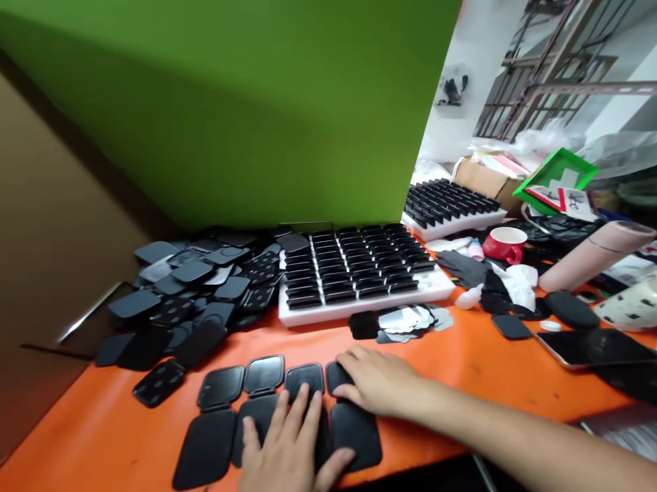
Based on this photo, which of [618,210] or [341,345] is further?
[618,210]

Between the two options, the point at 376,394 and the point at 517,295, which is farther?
the point at 517,295

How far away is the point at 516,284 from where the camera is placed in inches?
16.85

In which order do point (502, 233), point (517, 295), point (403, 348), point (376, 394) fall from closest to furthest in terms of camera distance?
point (376, 394) → point (403, 348) → point (517, 295) → point (502, 233)

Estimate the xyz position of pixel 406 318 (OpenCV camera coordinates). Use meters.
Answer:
(0.153, 0.187, 0.402)

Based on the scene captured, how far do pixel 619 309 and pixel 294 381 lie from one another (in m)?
0.632

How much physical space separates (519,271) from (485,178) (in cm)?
44.5

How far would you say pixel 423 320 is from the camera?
1.287ft

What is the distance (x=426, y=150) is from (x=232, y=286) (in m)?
1.023

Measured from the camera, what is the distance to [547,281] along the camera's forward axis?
0.419 m

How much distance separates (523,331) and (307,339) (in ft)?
1.364

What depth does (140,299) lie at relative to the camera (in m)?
0.458

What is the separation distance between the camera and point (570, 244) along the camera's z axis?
50.0 cm

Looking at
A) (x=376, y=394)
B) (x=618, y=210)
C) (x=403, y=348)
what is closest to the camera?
(x=376, y=394)

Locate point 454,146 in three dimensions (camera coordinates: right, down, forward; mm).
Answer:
(603, -631, 930)

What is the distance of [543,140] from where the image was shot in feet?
1.882

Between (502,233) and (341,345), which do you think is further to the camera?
(502,233)

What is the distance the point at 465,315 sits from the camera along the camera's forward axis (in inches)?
16.13

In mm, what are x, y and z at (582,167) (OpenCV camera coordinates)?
(766, -318, 528)

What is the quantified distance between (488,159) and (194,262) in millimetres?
942

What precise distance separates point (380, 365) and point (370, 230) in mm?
391

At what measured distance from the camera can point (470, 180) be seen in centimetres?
72.3

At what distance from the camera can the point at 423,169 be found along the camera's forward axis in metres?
0.823
